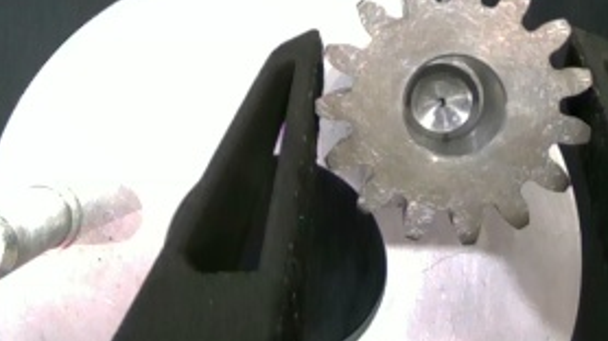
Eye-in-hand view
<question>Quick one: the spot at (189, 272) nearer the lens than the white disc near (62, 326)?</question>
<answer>Yes</answer>
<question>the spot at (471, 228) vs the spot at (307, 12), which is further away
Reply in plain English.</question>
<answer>The farther one is the spot at (307, 12).</answer>
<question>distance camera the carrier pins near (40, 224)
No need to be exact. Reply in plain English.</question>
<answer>The camera is 15 centimeters from the carrier pins near (40, 224).</answer>
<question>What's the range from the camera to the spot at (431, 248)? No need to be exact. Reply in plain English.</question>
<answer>It's 16 centimeters away.</answer>
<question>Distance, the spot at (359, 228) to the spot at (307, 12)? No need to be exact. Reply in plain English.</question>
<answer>Roughly 5 centimeters.</answer>
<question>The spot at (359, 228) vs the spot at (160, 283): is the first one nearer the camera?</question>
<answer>No</answer>
